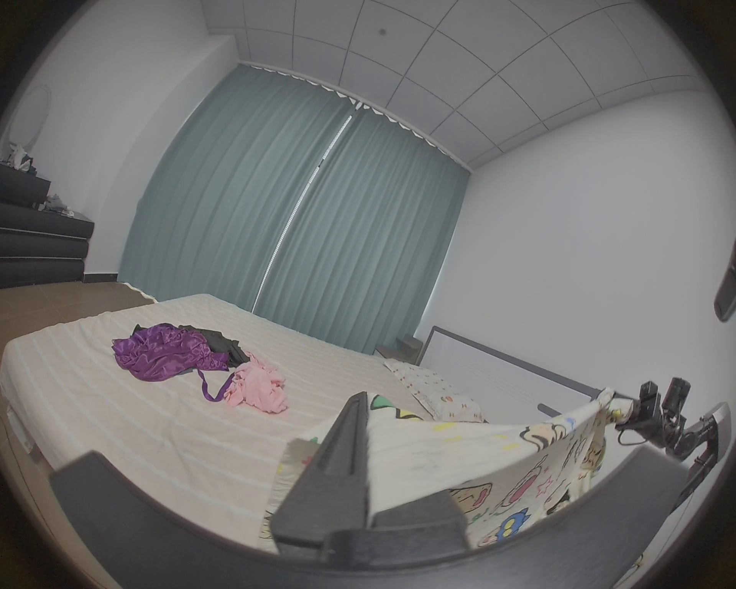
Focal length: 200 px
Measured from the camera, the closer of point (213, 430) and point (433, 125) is point (213, 430).
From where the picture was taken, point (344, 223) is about 1.83 m away.
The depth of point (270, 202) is 1.63 m.
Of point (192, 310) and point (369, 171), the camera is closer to point (192, 310).
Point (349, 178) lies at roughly 1.79 m from the camera.
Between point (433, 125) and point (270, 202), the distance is 1.96 m.
